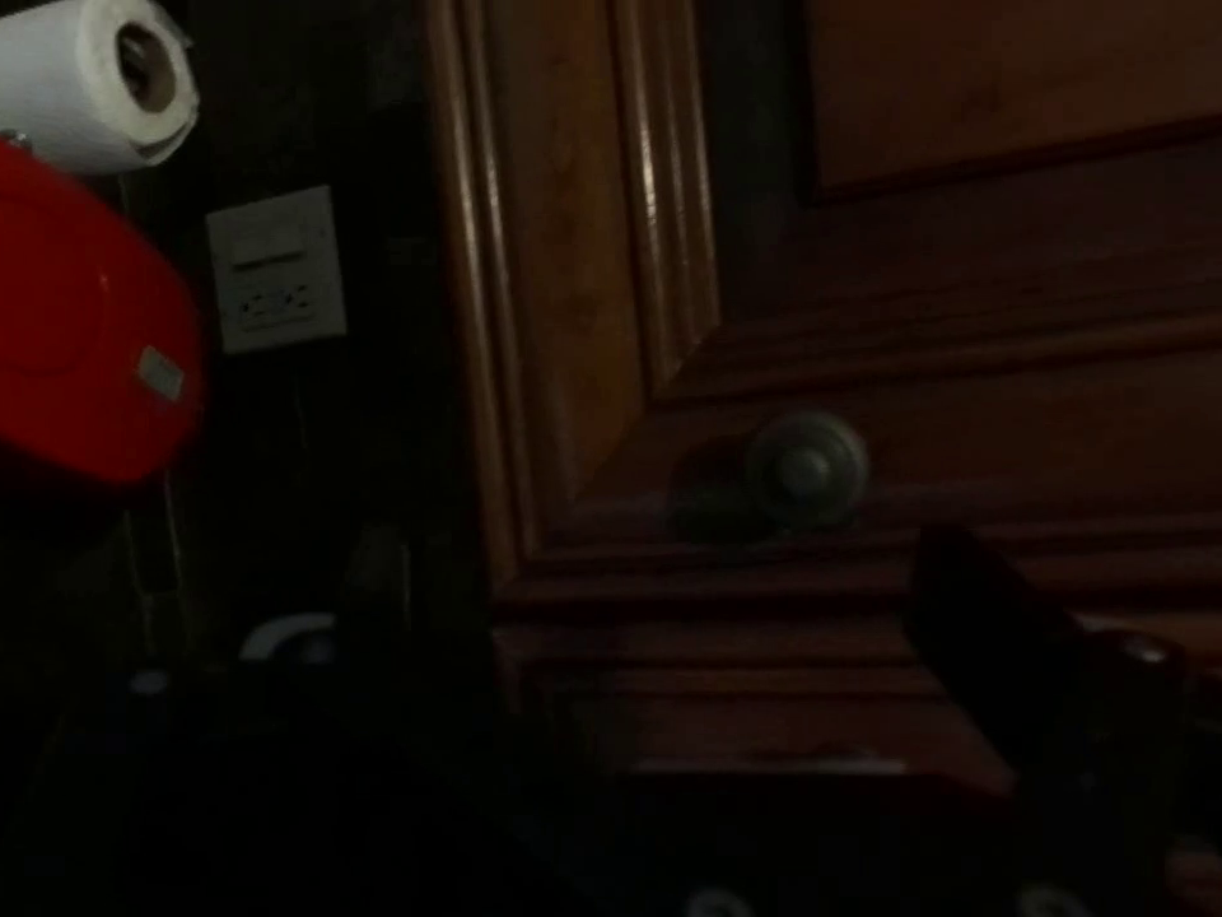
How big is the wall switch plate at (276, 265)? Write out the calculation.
True span ≈ 11.2 cm
Edges: (267, 200), (287, 344)
Span in the image = sqrt((287 - 267)^2 + (344 - 200)^2) = 145 px
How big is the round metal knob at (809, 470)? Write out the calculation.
True span ≈ 2.6 cm
Edges: (748, 477), (868, 464)
Span in the image = sqrt((868 - 748)^2 + (477 - 464)^2) = 121 px
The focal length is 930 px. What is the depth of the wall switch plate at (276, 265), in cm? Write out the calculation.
Distance = focal length * true span / span in the image = 930 * 11.2 / 145 = 71.8 cm
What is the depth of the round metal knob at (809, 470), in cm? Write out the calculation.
Distance = focal length * true span / span in the image = 930 * 2.6 / 121 = 20.0 cm
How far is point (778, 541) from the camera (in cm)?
24.3
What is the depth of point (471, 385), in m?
0.27
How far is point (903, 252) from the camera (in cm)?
22.8
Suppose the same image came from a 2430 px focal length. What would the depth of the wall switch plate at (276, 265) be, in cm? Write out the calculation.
Distance = focal length * true span / span in the image = 2430 * 11.2 / 145 = 187.7 cm
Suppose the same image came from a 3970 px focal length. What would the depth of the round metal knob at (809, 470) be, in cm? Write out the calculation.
Distance = focal length * true span / span in the image = 3970 * 2.6 / 121 = 85.3 cm
